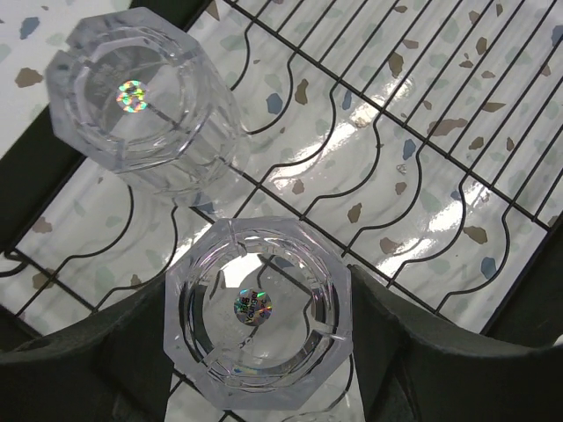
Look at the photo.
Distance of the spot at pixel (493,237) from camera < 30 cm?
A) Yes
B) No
A)
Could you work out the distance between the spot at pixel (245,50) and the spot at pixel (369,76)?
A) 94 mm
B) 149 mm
A)
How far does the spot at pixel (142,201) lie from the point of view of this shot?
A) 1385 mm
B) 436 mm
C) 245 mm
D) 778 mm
C)
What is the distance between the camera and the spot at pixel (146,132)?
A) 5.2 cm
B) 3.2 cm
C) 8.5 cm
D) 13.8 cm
D)
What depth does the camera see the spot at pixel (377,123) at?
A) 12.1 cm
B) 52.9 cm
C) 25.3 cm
C)
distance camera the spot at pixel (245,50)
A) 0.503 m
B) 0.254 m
B)
